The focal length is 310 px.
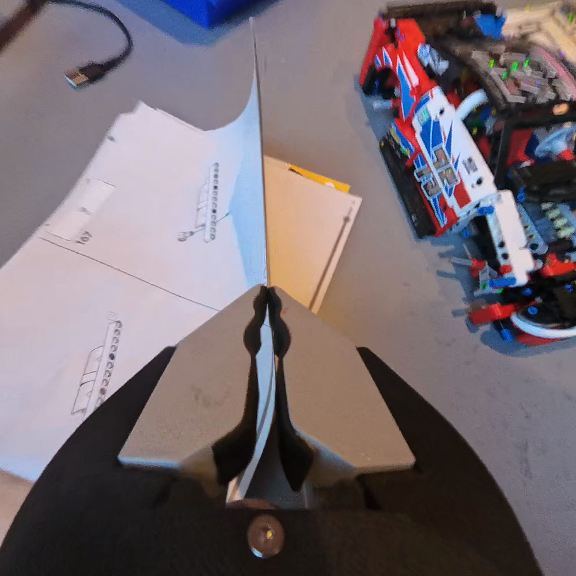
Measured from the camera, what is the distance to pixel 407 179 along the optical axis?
0.879 feet

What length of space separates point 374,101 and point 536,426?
0.970 feet

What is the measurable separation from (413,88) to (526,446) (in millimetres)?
263

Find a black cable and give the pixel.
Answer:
(97,70)

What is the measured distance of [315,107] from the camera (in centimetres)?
30.1

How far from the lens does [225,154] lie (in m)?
0.26

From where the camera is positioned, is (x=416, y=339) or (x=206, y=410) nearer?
(x=206, y=410)

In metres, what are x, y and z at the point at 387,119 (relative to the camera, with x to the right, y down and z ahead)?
(0.088, -0.150, 0.308)

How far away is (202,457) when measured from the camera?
0.06 meters

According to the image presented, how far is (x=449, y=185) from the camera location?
0.24 meters

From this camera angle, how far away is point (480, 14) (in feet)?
1.00

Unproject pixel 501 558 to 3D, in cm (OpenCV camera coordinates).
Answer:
(3.4, 4.4, 4.9)

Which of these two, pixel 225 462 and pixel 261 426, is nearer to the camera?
pixel 225 462

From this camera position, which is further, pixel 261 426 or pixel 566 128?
pixel 566 128

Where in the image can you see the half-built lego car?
(500,188)

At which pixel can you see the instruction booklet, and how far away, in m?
(91,308), 0.184 m

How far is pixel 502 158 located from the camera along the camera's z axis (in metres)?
0.22

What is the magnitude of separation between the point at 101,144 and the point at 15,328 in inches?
6.24

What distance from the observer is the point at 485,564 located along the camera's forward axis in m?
0.05

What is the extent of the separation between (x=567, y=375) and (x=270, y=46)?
37.6 centimetres
